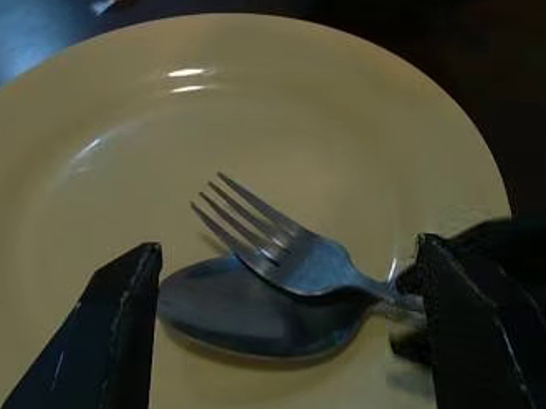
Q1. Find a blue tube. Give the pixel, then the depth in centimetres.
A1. no blue tube in view

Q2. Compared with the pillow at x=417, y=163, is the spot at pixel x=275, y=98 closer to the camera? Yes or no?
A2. not in frame

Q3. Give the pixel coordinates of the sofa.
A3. no sofa visible

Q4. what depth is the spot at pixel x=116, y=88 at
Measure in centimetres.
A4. 28.0 centimeters

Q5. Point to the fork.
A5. x=277, y=245

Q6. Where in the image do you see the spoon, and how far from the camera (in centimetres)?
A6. x=244, y=315, 20.8 centimeters

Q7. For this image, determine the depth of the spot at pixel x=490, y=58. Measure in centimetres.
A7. 29.2 centimeters

